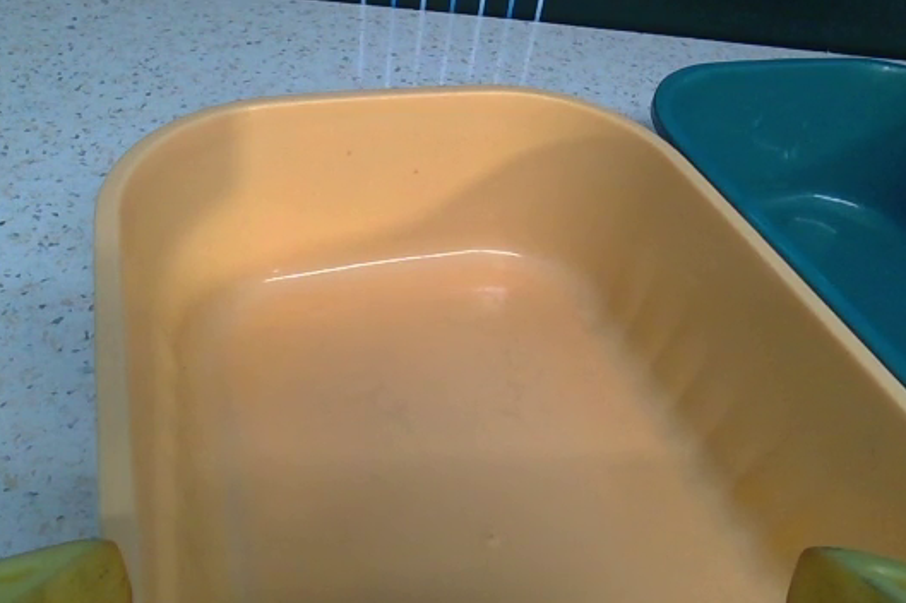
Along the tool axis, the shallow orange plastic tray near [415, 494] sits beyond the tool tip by 76 mm.
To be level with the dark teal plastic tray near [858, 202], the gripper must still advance 235 mm.
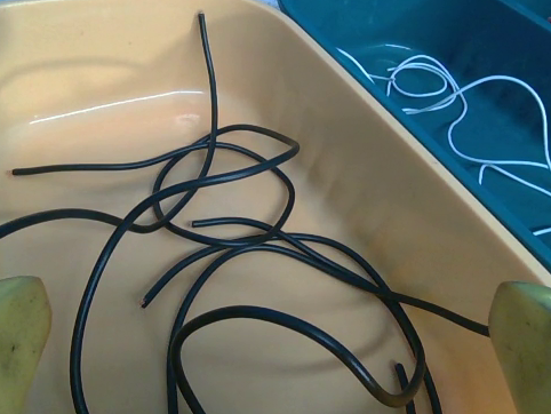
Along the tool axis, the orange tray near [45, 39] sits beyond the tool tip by 128 mm.
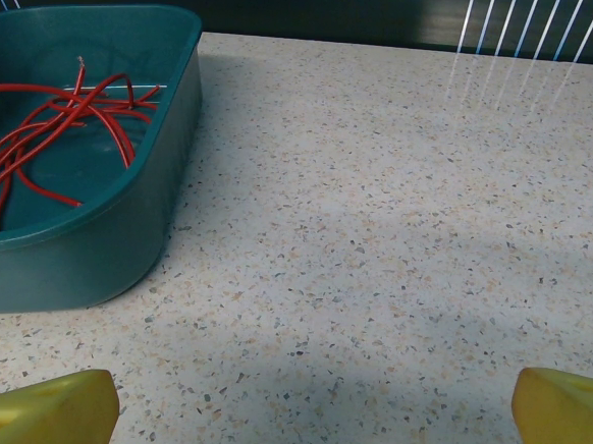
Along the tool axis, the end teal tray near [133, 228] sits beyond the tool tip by 91 mm.
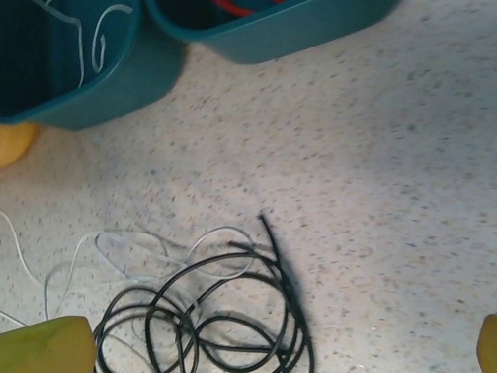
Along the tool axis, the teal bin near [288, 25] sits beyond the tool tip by 162 mm.
